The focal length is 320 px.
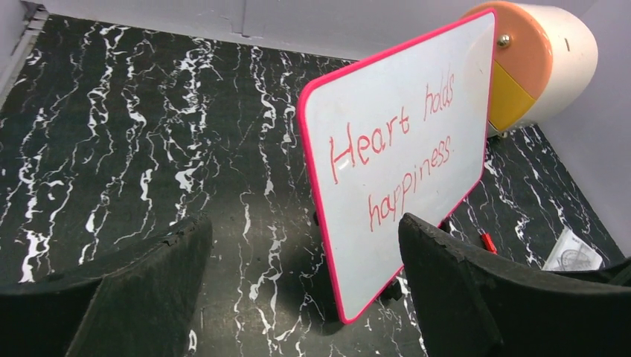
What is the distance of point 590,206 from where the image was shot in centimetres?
70.0

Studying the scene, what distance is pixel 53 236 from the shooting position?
0.385 metres

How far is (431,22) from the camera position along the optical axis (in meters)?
0.737

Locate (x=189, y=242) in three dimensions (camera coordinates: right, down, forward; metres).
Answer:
(-0.044, 0.023, 0.119)

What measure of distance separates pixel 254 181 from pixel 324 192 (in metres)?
0.225

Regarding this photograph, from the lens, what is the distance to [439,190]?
1.598 feet

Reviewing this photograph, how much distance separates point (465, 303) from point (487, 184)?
0.646 meters

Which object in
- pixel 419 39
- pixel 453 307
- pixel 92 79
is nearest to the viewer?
pixel 453 307

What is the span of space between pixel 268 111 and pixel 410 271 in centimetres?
50.5

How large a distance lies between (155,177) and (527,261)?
637 mm

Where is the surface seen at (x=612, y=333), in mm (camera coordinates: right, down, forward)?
(46, 23, 48)

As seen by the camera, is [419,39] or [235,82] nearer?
[419,39]

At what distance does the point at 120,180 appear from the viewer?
446 mm

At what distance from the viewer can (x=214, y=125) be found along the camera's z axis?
0.542 m

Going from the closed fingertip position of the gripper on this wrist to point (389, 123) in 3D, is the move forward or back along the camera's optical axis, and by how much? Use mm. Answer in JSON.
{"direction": "forward", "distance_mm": 200}

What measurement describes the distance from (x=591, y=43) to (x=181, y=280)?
75.9 cm

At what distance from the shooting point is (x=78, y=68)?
1.738 feet

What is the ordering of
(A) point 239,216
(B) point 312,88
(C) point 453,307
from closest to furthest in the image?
(C) point 453,307 < (B) point 312,88 < (A) point 239,216

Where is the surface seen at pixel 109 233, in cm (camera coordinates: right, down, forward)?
(-25.3, 6.5, 40.4)

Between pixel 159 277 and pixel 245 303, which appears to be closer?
pixel 159 277

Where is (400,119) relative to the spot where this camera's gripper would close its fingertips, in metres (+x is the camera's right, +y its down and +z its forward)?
(0.105, -0.088, 0.213)

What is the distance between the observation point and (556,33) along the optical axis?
0.518 meters

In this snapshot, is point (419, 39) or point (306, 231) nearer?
point (419, 39)

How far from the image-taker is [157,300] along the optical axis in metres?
0.094

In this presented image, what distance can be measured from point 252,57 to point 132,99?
25.4cm

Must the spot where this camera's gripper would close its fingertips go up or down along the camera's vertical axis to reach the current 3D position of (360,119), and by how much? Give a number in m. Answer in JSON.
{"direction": "up", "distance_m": 0.078}

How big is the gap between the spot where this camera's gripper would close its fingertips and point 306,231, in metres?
0.337
